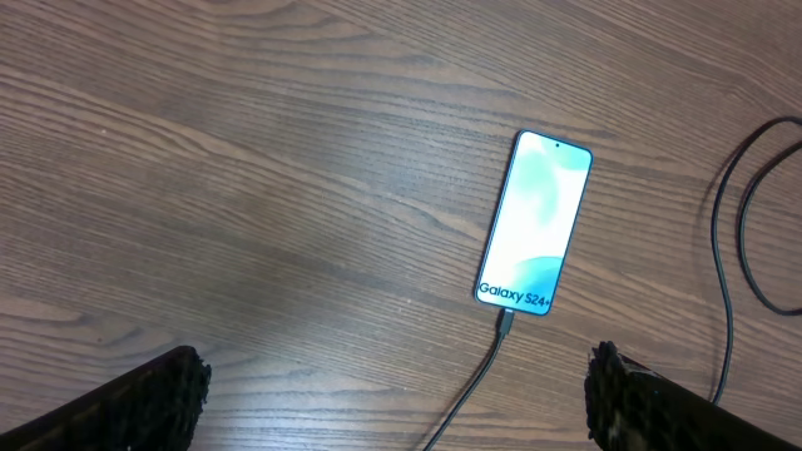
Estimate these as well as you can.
Looking at this picture, how long is the phone (metres)? Answer in JSON. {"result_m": 0.154}
